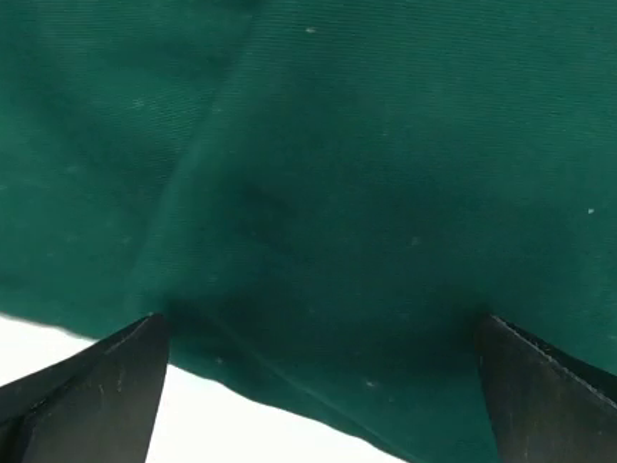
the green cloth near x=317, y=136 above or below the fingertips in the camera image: above
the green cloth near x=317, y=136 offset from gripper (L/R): left 0.1 cm
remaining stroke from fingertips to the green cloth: 3.5 cm
